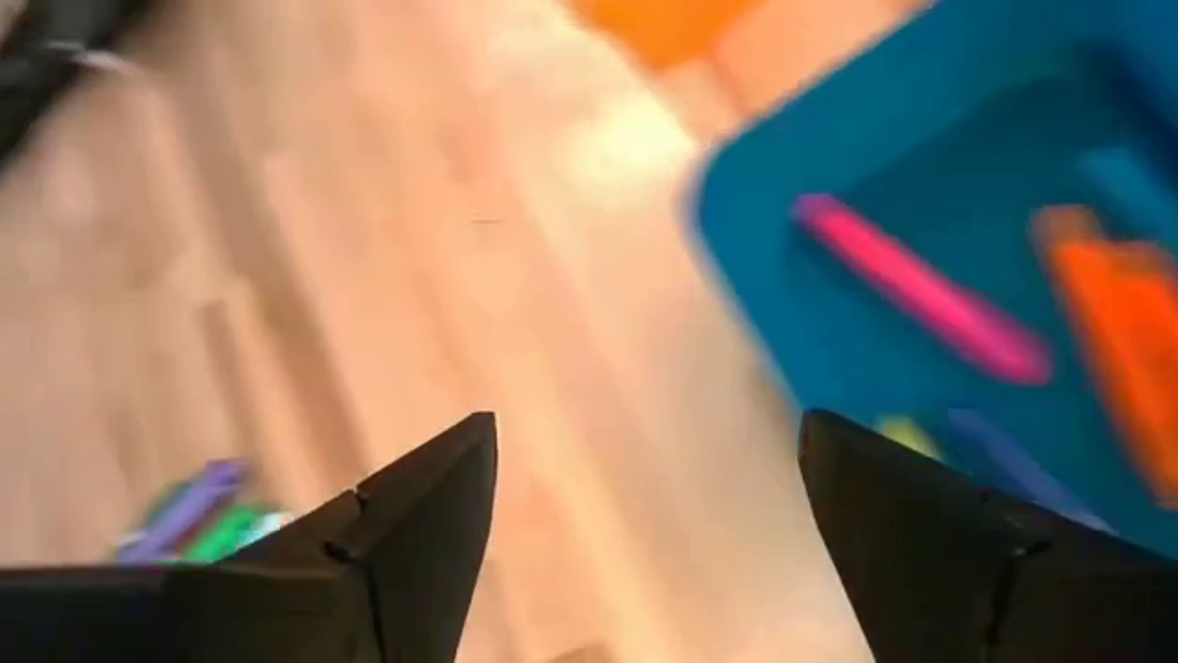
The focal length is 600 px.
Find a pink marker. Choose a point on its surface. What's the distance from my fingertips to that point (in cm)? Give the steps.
Where the fingertips would meet: at (656, 435), depth ≈ 10.9 cm
Pink marker: at (921, 286), depth ≈ 18.7 cm
Ahead = object depth - fingertip depth = 18.7 - 10.9 = 7.8 cm
Right of the fingertips ≈ 9.1 cm
Down from the fingertips ≈ -3.3 cm
Total distance = √(ahead² + right² + down²) = √(7.8² + 9.1² + (-3.3)²) = 12.4 cm
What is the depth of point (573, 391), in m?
0.248
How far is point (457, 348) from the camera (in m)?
0.275
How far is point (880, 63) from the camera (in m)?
0.151
